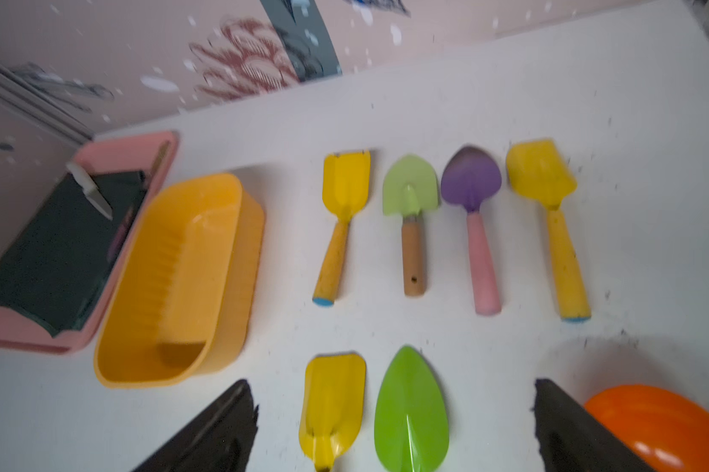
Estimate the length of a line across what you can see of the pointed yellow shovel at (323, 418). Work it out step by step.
Physical size ≈ 5.8 cm
Edge pixels: (301, 416), (360, 423)
Size in the image = sqrt((360 - 301)^2 + (423 - 416)^2) = 59 px
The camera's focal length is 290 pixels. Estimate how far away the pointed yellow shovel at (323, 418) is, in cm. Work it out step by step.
Depth = focal length * physical size / size in the image = 290 * 5.8 / 59 = 28.5 cm
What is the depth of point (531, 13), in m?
0.463
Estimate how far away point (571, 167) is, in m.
0.340
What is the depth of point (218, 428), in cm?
7.7
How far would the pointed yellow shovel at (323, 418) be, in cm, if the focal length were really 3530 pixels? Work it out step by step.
Depth = focal length * physical size / size in the image = 3530 * 5.8 / 59 = 347.0 cm
